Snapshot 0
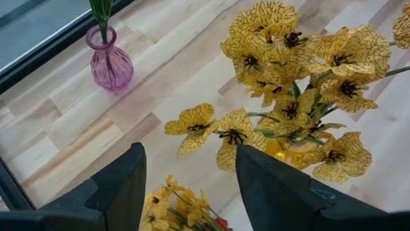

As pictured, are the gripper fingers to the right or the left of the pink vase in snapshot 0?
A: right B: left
A

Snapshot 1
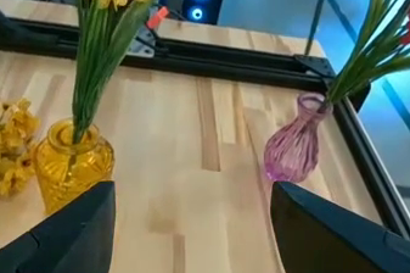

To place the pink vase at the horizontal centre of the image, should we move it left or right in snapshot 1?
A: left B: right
A

